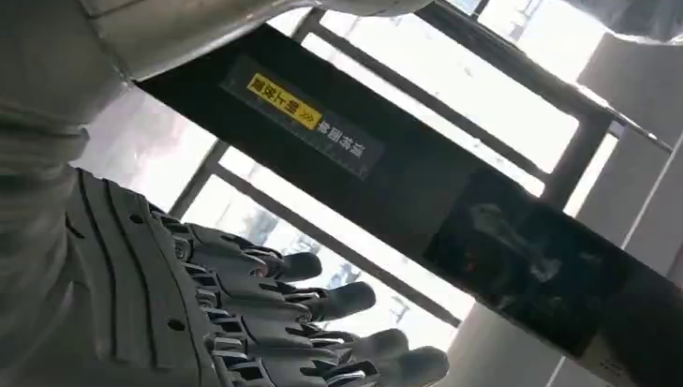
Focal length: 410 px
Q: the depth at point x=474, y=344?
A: 240.0 cm
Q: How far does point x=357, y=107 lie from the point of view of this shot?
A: 47.8 cm
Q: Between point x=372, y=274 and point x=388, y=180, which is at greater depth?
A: point x=372, y=274
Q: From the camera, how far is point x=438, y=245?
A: 47.2 cm
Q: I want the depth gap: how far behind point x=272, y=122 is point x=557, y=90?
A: 296.9 cm
